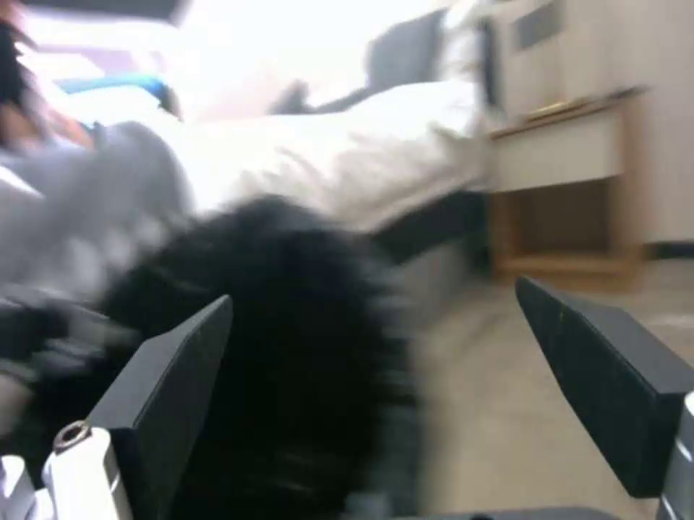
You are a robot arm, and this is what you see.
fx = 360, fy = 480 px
What's the depth to point [477, 439]? ~691 millimeters
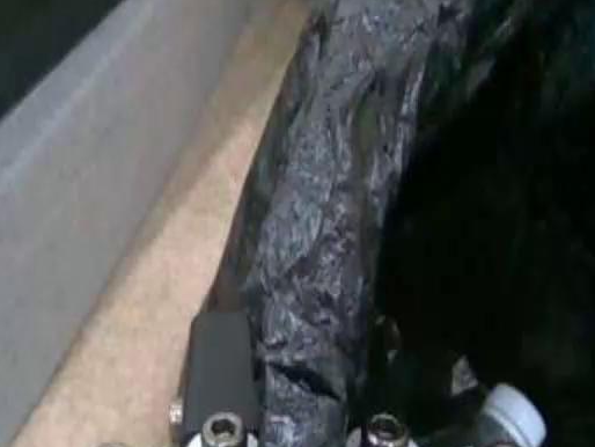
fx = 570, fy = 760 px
What's the depth to point [550, 55]? ~175 millimeters
